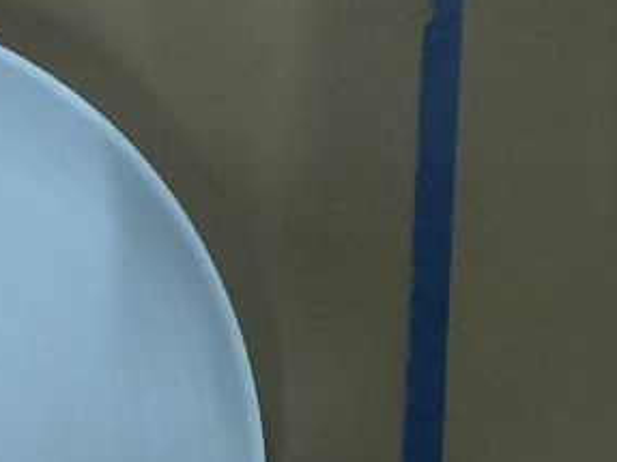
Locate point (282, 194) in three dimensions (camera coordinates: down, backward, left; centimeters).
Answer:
(-0.9, -25.3, 0.7)

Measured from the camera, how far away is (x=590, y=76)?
24.6 cm

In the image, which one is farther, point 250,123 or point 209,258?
point 250,123

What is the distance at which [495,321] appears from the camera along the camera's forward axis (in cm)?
24.8

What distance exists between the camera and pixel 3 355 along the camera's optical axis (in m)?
0.255

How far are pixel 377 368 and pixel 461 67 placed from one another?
79 millimetres

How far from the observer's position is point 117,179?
23.7 cm

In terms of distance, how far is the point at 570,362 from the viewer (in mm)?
246

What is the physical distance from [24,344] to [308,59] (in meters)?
0.101

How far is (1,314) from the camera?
255 millimetres

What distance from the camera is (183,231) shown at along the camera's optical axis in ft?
0.758

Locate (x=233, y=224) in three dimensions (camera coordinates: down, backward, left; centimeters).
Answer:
(-0.2, -25.4, 1.9)

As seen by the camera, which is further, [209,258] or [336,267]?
[336,267]

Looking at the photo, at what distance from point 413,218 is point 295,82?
0.151 ft

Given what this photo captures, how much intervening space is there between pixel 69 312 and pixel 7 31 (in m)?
0.076

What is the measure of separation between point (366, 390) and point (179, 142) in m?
0.078

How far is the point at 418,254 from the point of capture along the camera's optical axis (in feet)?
0.819

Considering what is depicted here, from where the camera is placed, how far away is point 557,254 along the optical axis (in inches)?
9.71

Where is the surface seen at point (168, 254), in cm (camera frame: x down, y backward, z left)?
(0.5, -23.6, 3.3)

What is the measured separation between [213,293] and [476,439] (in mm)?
75
